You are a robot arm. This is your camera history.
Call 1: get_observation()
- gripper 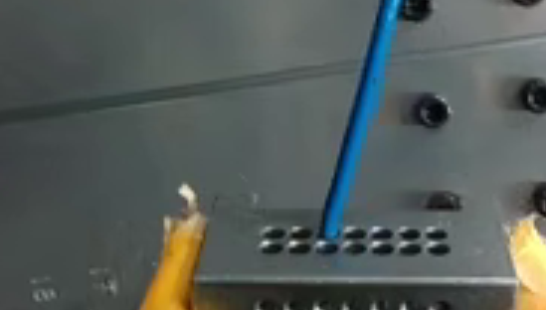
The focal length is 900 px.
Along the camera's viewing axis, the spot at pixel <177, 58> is 0.262 m out.
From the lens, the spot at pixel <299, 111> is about 0.260 m away.
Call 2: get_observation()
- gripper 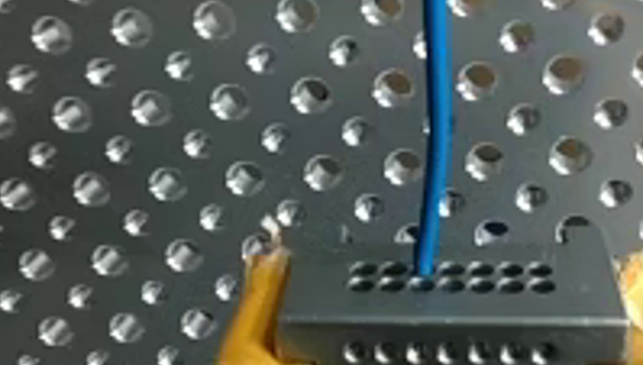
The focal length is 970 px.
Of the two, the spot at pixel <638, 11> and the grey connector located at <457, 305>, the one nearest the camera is the grey connector located at <457, 305>.
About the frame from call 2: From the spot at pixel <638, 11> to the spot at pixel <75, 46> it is 0.132 m.
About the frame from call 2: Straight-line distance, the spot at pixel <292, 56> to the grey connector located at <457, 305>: 0.129 m.
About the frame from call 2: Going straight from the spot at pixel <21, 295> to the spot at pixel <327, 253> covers 0.170 m.
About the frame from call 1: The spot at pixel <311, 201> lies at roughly 0.266 m from the camera.
